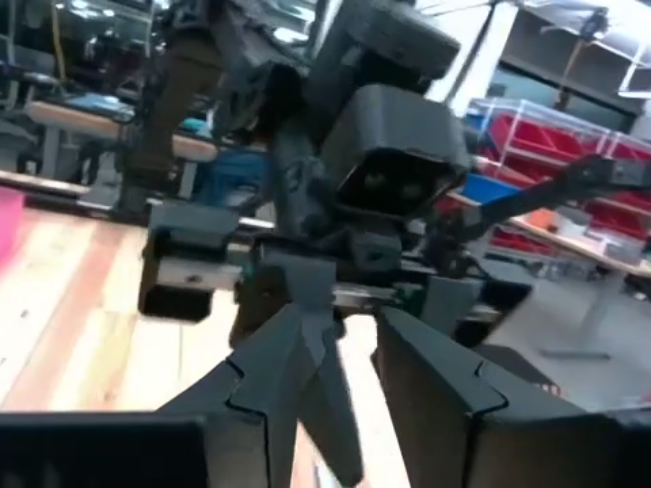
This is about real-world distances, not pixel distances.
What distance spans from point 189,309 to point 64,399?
0.20 meters

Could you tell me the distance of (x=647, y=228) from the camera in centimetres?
323.2

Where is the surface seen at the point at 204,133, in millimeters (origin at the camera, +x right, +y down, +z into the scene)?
(-610, -552, 2163)

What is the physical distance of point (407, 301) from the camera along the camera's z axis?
193 mm

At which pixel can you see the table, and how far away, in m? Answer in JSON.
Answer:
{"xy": [91, 340], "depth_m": 0.386}

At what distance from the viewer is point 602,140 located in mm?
4317

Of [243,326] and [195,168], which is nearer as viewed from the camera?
[243,326]

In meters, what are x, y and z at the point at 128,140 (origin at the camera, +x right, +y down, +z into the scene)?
(-0.313, -0.164, 0.675)

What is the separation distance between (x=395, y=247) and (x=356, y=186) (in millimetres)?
31

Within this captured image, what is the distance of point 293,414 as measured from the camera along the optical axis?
8.5 cm

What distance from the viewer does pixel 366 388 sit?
0.45 m

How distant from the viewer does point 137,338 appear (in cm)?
41.2

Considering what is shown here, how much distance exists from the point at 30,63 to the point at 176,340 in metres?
3.81

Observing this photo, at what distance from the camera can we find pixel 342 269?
18.8 centimetres

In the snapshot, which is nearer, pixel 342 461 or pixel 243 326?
pixel 342 461

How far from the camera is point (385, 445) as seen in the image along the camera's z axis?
0.38 meters

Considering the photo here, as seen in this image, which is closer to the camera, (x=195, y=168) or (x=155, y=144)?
(x=155, y=144)

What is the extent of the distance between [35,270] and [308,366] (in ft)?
1.53
